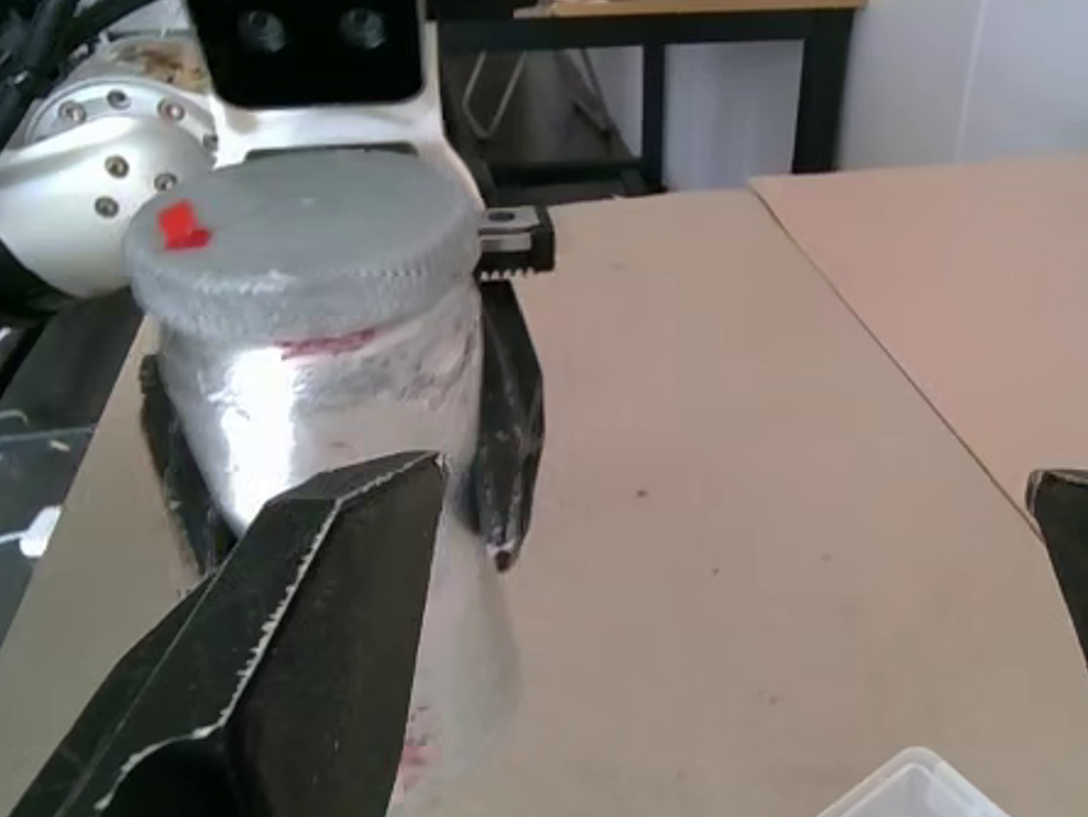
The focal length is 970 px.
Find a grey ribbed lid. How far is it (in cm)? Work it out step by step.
Location: (338, 240)
Edges: (128, 262), (474, 229)
Size in pixels = √((474 - 128)² + (262 - 229)²) = 348 px
True size ≈ 4.8 cm
Depth = focal length · true size / size in pixels = 970 · 4.8 / 348 = 13.4 cm
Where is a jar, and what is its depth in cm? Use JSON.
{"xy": [304, 282], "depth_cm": 12.7}
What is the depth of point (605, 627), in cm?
34.6
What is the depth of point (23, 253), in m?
0.251
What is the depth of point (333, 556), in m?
0.074
